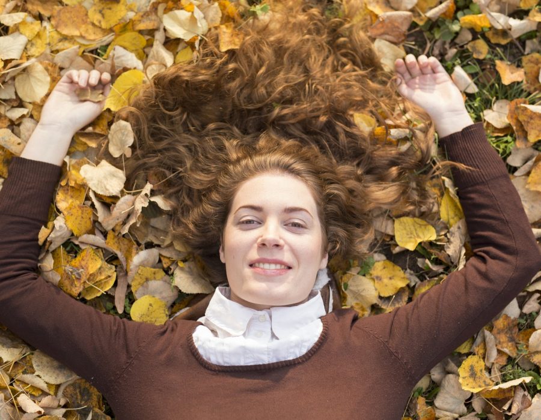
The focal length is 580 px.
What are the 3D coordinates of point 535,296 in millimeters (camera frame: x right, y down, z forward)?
(1334, 437, 2939)

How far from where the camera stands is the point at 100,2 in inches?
117

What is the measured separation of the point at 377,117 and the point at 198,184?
97 cm

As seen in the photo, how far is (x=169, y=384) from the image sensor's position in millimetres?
2482

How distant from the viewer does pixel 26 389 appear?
2779 millimetres

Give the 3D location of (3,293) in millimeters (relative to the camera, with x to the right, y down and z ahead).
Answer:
(-1172, 365, 2564)

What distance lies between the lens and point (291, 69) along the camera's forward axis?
294 centimetres

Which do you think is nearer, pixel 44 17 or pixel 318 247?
pixel 318 247

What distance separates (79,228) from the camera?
9.37 feet

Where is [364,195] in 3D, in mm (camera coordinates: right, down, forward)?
(465, -73, 2891)

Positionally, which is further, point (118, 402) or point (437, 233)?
point (437, 233)

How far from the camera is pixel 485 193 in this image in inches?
109

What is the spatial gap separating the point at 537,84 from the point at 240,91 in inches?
62.2

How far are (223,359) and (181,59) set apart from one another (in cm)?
151

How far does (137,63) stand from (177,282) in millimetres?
1127

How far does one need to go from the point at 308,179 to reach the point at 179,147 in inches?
27.2

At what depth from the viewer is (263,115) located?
115 inches

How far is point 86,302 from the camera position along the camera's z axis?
2.92 meters

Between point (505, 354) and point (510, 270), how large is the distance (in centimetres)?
51

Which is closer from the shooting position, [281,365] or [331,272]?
[281,365]

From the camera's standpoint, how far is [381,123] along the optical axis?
9.87 feet
